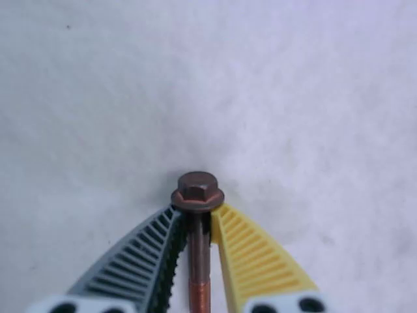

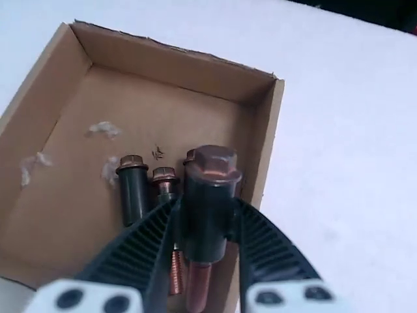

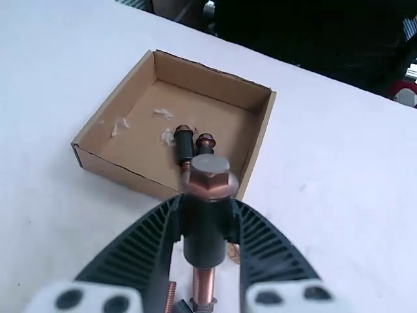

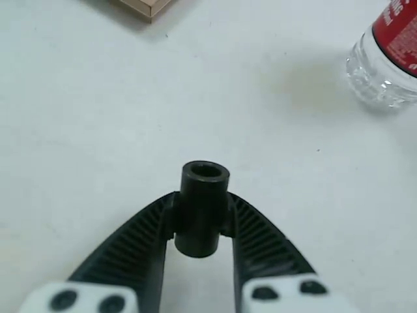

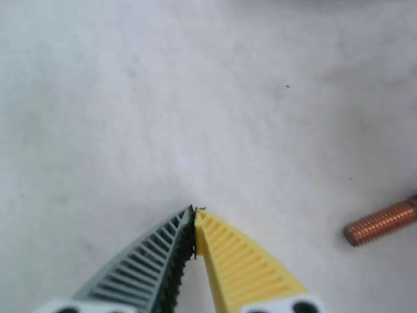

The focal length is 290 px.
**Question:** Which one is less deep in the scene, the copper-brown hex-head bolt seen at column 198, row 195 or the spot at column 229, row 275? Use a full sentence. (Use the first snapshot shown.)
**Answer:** When the copper-brown hex-head bolt seen at column 198, row 195 and the spot at column 229, row 275 are compared by distance to the camera, the closer is the spot at column 229, row 275.

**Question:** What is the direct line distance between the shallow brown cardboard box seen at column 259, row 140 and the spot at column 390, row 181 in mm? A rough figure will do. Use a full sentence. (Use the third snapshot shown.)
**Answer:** Measured point to point, the shallow brown cardboard box seen at column 259, row 140 and the spot at column 390, row 181 are 172 mm apart.

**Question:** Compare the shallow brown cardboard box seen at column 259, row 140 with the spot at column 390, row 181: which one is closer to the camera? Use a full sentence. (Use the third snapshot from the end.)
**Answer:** Between the shallow brown cardboard box seen at column 259, row 140 and the spot at column 390, row 181, the lens is nearest to the shallow brown cardboard box seen at column 259, row 140.

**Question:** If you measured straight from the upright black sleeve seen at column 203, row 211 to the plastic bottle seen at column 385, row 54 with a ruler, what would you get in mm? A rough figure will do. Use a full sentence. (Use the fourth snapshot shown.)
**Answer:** distance from the upright black sleeve seen at column 203, row 211 to the plastic bottle seen at column 385, row 54 is roughly 185 mm

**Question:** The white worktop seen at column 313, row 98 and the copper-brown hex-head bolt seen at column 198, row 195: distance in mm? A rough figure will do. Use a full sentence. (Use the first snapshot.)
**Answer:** A string stretched from the white worktop seen at column 313, row 98 to the copper-brown hex-head bolt seen at column 198, row 195 would measure 66 mm.

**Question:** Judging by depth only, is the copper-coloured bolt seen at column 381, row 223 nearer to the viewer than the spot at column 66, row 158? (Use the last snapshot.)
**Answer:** Yes

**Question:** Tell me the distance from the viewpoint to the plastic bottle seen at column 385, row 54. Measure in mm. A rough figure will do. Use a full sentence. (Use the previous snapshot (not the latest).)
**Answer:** Looking through the camera, the plastic bottle seen at column 385, row 54 is about 211 mm away.

